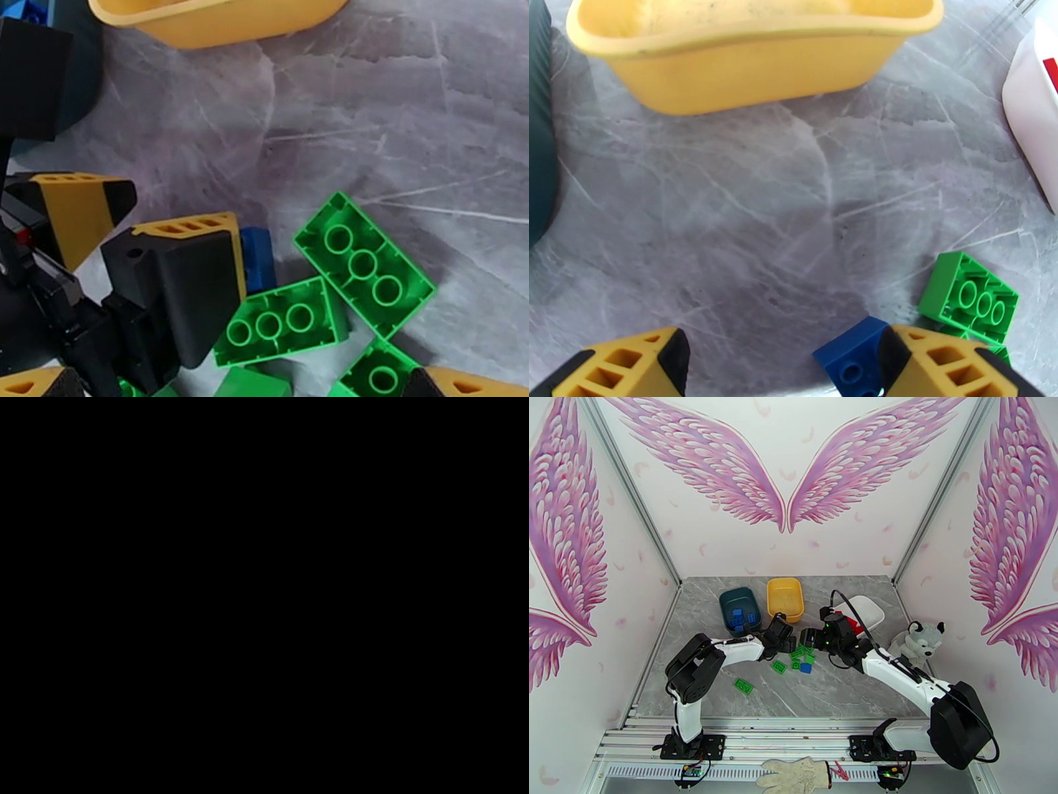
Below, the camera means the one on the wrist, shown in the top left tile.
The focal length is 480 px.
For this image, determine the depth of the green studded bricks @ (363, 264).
The camera is 20.0 cm from the green studded bricks @ (363, 264).
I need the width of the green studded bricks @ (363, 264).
Roughly 3.2 cm.
